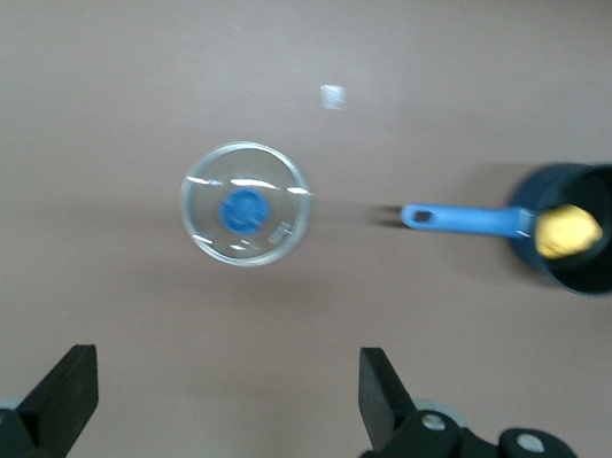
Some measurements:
Prompt: Before I do anything, I need to know how wide the lid is.
Response: roughly 17.6 cm

Prompt: How far apart, point to point, are the pot at (588,269) and the lid at (248,206)?
Response: roughly 47.8 cm

Prompt: how far away is the pot from the camera in this shot
Response: roughly 60.8 cm

Prompt: Tell me how far into the scene the lid sits, measured from the camera.
Response: roughly 55.7 cm

